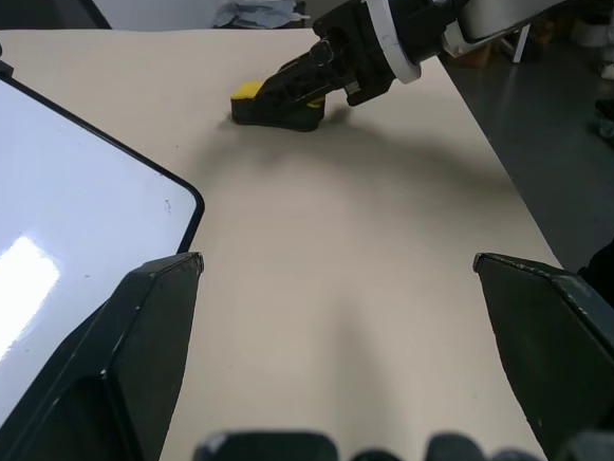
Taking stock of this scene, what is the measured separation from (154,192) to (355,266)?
10.6cm

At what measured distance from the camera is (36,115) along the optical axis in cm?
18.5

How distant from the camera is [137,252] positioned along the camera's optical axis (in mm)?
175

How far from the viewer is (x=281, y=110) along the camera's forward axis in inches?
12.01

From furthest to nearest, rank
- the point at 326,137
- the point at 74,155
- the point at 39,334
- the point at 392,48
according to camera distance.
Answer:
the point at 326,137 > the point at 392,48 > the point at 74,155 > the point at 39,334

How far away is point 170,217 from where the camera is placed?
0.200 m

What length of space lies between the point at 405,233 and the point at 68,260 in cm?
16.4

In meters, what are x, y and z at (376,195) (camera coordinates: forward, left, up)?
(0.260, -0.043, 0.022)

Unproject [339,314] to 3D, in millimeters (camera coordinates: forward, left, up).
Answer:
(189, -15, -38)

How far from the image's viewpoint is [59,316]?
0.452ft

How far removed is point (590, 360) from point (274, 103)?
272mm

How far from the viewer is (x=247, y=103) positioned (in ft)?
1.018

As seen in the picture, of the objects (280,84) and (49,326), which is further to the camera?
(280,84)

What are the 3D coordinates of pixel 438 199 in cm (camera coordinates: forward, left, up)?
(25.6, -8.0, 1.9)

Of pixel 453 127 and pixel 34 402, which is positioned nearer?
pixel 34 402

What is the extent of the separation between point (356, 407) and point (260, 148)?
0.201 metres

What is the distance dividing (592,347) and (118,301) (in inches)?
2.98

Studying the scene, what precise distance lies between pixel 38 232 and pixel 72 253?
14 millimetres

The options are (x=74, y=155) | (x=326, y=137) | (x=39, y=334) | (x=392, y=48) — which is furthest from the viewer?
(x=326, y=137)

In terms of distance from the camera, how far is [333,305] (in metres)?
0.193

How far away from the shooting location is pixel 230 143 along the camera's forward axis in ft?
1.011

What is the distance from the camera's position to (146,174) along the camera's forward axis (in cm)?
20.6

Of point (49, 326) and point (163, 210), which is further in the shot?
point (163, 210)
